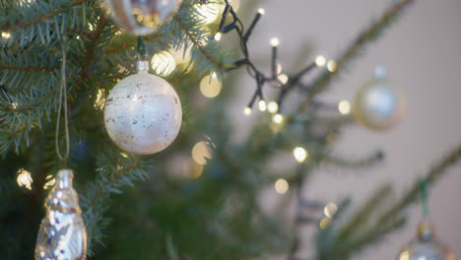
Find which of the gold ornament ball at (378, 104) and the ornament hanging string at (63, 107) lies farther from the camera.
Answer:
gold ornament ball
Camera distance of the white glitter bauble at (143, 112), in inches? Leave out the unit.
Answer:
17.4
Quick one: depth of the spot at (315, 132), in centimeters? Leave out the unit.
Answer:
88.5
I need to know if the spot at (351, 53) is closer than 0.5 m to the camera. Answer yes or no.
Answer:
No
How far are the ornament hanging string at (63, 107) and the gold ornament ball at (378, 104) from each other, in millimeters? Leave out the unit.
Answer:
524
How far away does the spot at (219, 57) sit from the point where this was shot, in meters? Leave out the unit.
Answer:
0.497
